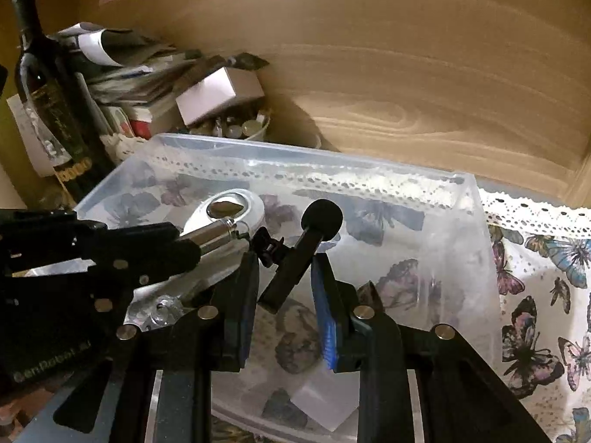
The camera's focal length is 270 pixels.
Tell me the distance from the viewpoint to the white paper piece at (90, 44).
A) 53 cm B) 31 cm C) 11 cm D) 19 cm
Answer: D
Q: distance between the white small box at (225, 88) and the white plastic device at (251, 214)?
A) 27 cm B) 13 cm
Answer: B
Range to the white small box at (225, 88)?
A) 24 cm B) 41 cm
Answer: A
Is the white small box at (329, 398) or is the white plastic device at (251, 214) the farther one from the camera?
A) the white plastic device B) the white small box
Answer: A
